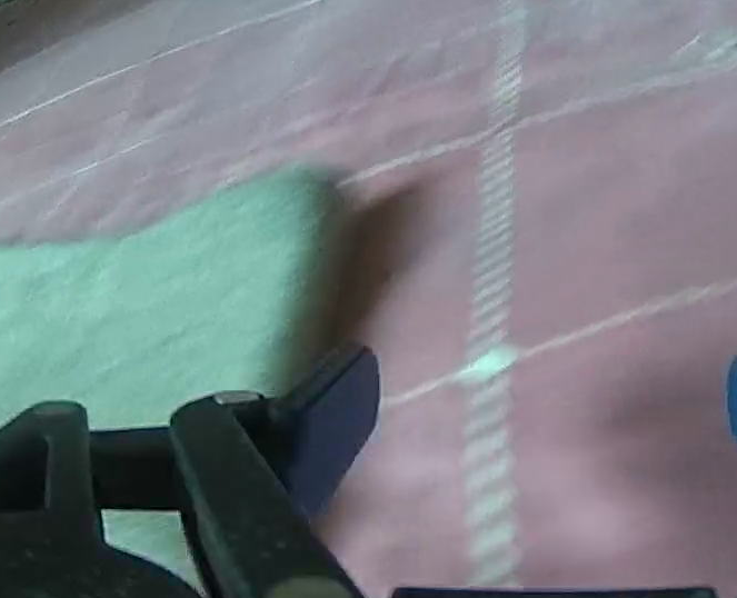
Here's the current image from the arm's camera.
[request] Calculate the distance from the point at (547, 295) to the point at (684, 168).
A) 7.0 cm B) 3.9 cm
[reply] A
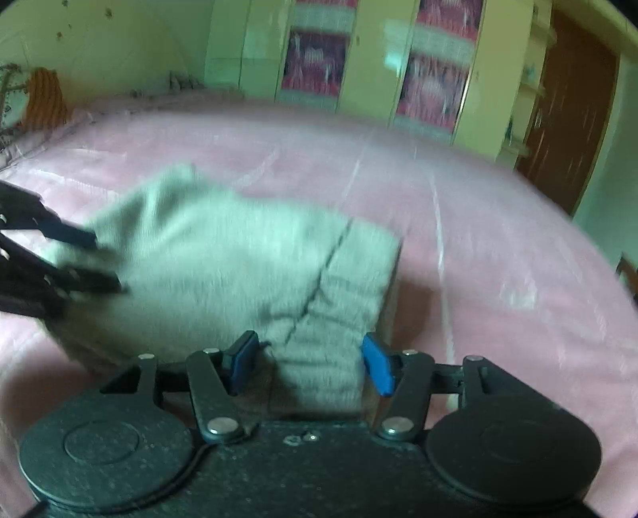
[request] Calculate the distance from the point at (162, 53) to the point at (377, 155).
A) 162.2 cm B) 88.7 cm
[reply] A
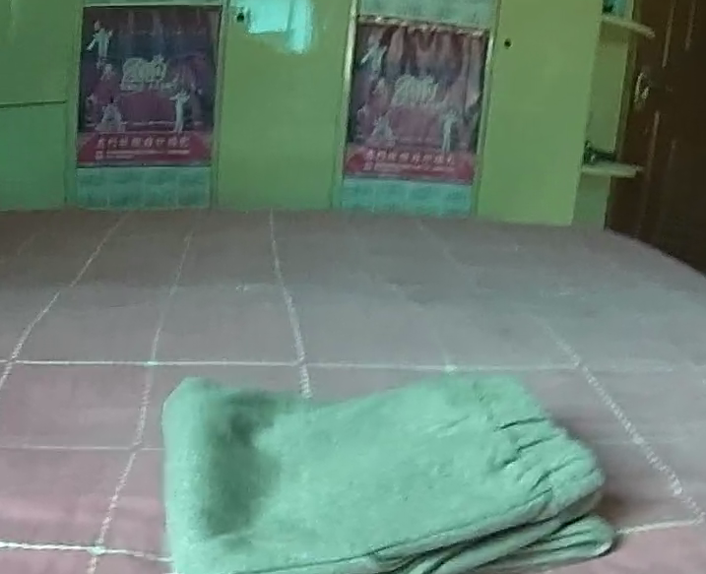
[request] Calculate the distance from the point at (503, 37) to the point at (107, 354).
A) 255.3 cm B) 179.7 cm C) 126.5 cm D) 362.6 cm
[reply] B
